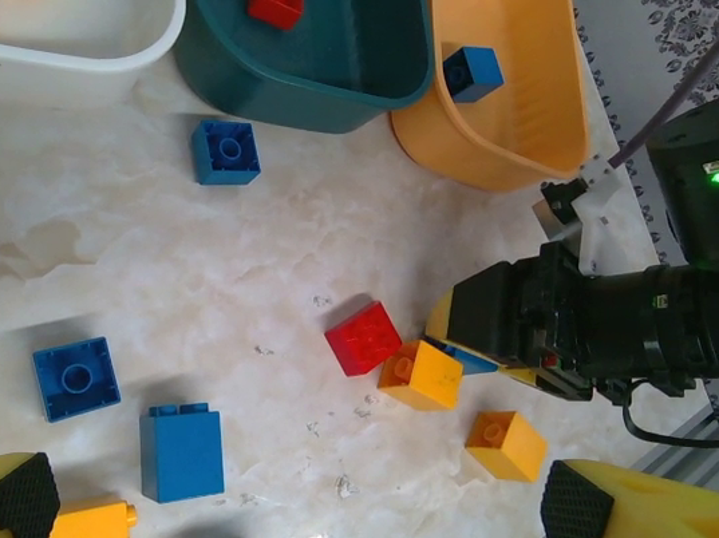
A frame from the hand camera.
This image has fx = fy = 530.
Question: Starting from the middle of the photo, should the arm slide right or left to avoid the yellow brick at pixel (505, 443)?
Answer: left

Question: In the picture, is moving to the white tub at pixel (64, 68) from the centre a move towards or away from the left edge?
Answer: towards

